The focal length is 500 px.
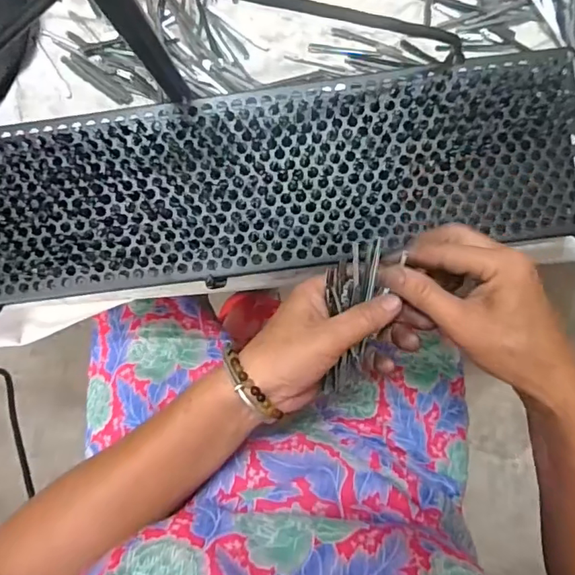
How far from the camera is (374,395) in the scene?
0.500 m

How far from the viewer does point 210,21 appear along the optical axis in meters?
0.445

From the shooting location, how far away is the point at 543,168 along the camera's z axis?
38.7cm

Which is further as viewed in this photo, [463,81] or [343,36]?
[343,36]

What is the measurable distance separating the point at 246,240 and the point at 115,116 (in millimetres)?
144

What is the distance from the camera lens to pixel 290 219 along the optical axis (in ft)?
1.261

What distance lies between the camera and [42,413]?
1.082 metres

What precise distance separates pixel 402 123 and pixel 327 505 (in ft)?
0.936

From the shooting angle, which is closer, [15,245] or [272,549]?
[272,549]

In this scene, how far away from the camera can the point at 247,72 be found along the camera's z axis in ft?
1.473

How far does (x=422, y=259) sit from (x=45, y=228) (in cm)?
28.6

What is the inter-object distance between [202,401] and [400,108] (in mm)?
258

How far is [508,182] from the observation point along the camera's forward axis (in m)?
0.386

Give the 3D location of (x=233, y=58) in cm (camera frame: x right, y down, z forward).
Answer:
(-4.9, -20.9, 44.7)

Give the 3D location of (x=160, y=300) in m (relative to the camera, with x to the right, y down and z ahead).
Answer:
(-0.136, 0.013, 0.538)

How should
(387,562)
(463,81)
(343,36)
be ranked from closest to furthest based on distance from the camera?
(387,562) → (463,81) → (343,36)

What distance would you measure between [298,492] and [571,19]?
45.6 cm

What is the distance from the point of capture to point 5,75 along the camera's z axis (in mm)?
446

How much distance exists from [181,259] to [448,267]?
0.648 ft

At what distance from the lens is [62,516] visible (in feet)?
1.058

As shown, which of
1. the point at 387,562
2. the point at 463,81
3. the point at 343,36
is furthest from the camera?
the point at 343,36

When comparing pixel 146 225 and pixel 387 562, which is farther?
pixel 146 225

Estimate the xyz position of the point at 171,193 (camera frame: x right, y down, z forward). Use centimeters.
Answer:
(-9.1, -7.4, 38.9)
